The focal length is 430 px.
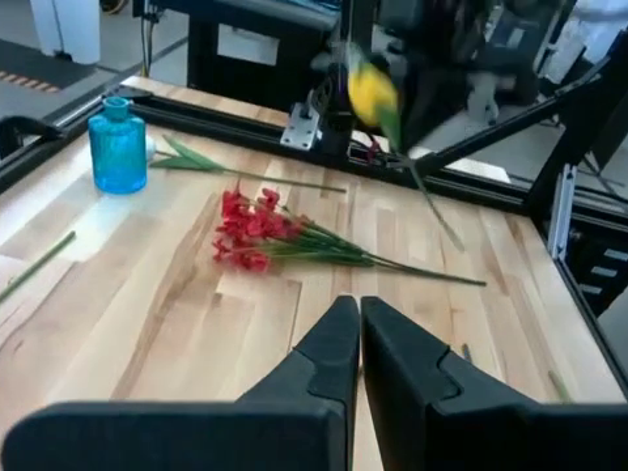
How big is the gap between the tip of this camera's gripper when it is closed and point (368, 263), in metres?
0.42

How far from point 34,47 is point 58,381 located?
3373mm

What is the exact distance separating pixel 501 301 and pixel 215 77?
55.56 inches

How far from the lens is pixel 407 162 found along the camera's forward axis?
698mm

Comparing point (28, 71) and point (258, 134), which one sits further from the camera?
point (28, 71)

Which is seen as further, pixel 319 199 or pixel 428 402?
pixel 319 199

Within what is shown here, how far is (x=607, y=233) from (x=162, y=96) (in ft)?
2.65

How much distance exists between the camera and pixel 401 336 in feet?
0.26

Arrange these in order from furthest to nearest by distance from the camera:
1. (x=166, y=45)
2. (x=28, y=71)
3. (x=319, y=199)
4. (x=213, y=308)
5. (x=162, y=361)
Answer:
(x=166, y=45), (x=28, y=71), (x=319, y=199), (x=213, y=308), (x=162, y=361)

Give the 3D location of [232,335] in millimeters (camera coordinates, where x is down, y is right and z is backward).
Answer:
(94, -77, -400)

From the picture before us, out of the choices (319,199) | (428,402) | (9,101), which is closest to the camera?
(428,402)

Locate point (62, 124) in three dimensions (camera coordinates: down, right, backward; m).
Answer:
(-0.152, -0.347, -0.587)

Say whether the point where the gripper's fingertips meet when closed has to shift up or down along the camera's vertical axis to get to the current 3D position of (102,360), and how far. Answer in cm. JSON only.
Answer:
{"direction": "down", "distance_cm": 8.4}

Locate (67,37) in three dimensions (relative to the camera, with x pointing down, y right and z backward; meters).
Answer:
(-1.300, -1.617, -2.795)

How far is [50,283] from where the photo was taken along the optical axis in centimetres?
40.3

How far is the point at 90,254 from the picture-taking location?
1.455ft

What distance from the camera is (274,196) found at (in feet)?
1.66

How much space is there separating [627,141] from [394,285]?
400.5cm

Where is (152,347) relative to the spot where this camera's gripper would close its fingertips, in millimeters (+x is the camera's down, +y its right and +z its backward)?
(78, -154, -264)

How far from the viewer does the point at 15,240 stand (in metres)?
0.44

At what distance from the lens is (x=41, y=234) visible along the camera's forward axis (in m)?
0.45

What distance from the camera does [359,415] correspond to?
1.190ft

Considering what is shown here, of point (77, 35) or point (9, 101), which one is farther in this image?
point (77, 35)

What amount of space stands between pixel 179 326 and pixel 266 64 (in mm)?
1278

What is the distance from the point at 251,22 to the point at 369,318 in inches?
38.04

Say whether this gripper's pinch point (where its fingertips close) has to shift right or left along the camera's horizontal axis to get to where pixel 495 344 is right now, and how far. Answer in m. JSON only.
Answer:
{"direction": "right", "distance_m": 0.188}

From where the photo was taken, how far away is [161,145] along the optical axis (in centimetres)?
63.9
